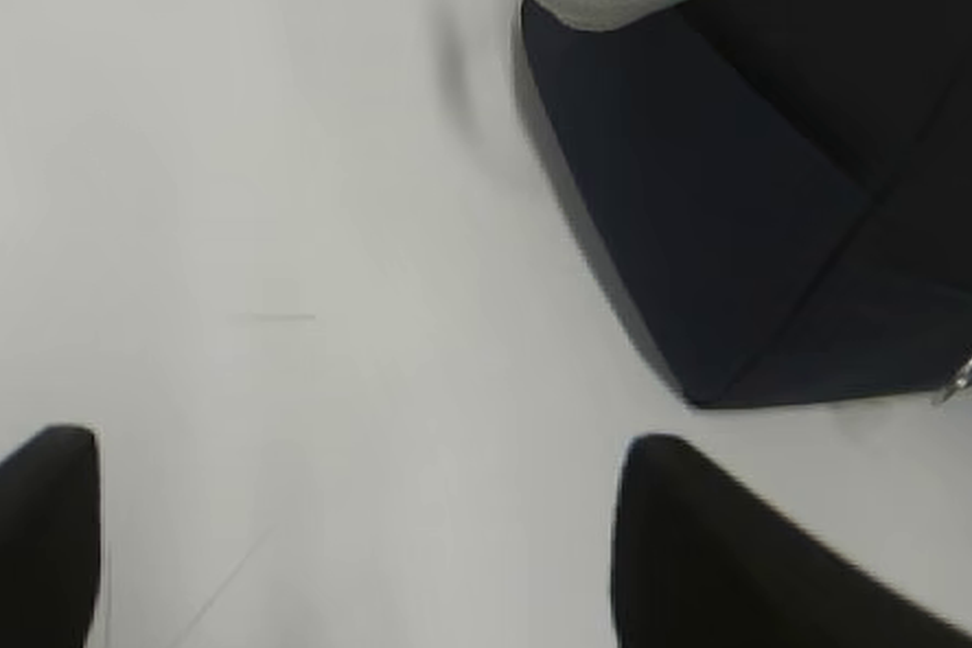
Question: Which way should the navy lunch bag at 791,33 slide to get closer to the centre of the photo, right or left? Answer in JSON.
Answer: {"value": "left"}

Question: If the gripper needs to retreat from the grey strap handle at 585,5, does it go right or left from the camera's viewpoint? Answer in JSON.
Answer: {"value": "left"}

